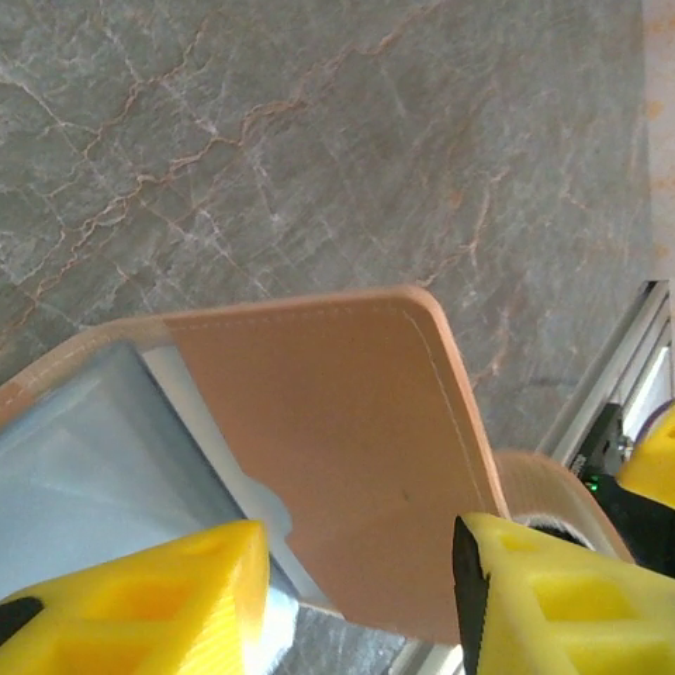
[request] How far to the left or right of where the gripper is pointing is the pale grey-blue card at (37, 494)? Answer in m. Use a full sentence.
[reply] With respect to the gripper tips, the lateral displacement of the pale grey-blue card at (37, 494) is 0.07 m to the left.
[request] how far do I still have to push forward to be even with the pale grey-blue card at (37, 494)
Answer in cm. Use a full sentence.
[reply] Along the tool axis, the pale grey-blue card at (37, 494) sits beyond the tool tip by 2 cm.
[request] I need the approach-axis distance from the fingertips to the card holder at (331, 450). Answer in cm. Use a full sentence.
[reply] For the fingertips to be even with the card holder at (331, 450), the arm must advance 2 cm.
